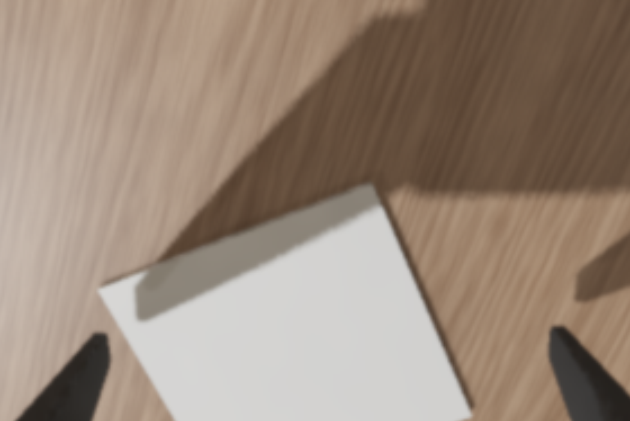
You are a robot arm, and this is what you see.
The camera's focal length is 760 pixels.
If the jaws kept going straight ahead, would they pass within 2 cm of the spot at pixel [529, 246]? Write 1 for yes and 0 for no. 0
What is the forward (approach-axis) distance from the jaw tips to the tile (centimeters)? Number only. 0.9
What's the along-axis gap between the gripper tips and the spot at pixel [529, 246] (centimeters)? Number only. 1.2
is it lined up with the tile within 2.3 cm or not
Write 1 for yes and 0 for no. 1
